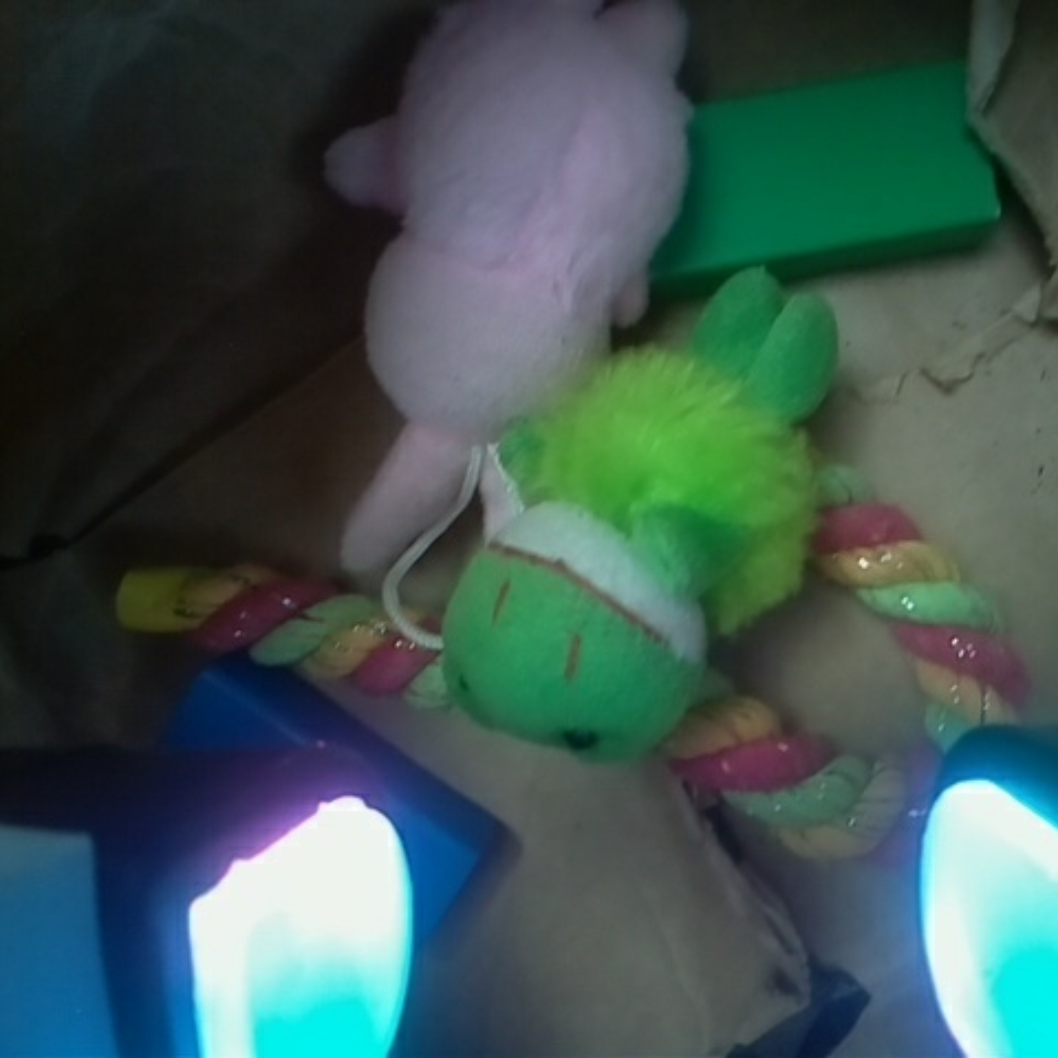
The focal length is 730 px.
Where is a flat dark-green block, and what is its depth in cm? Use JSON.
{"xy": [836, 177], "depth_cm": 12.0}
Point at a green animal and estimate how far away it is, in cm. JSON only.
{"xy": [629, 554], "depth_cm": 9.0}
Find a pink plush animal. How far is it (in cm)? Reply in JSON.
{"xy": [527, 219], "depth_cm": 10.0}
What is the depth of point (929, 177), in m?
0.118
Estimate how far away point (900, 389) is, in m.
0.137
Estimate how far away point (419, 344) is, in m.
0.105
